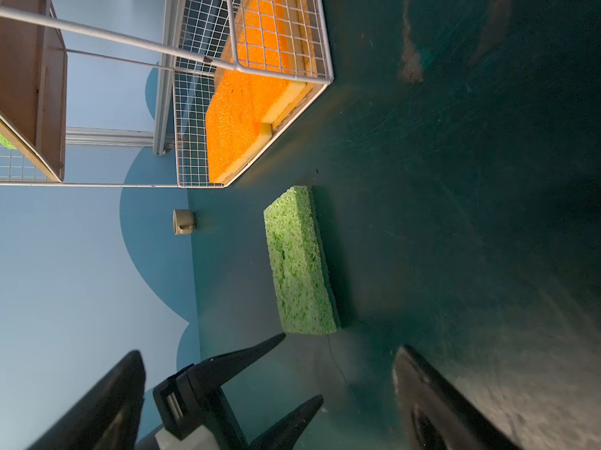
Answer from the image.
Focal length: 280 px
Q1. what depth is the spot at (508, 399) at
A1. It's 14.4 centimeters away.

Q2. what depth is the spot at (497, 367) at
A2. It's 14.6 centimeters away.

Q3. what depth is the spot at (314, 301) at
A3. It's 23.2 centimeters away.

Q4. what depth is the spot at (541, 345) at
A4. It's 13.2 centimeters away.

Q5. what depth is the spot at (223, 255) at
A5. It's 52.0 centimeters away.

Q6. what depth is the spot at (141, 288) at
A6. It's 79.2 centimeters away.

